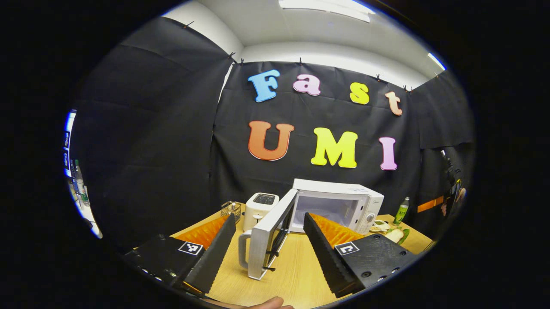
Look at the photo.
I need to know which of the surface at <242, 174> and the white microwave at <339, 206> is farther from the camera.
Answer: surface at <242, 174>
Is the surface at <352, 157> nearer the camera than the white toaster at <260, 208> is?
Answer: No
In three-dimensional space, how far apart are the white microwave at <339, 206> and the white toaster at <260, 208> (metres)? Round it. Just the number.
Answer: 0.40
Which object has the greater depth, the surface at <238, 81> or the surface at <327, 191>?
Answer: surface at <238, 81>
